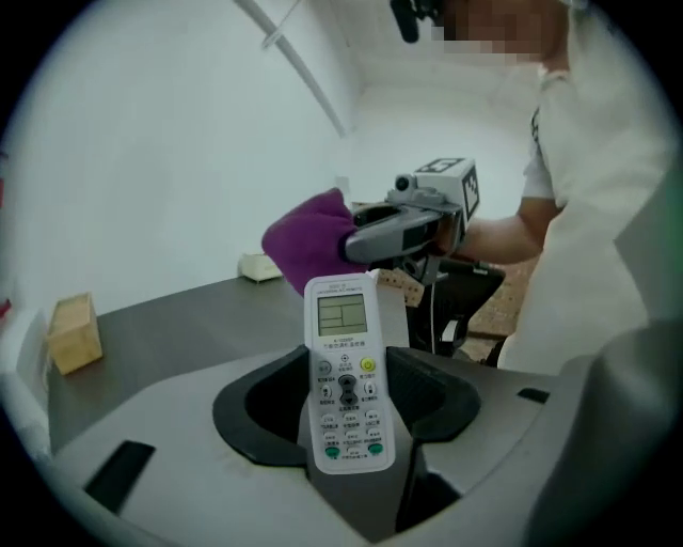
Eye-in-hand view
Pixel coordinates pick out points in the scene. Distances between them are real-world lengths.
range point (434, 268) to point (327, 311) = 15.5 centimetres
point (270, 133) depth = 67.0 centimetres
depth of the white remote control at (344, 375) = 8.3 centimetres
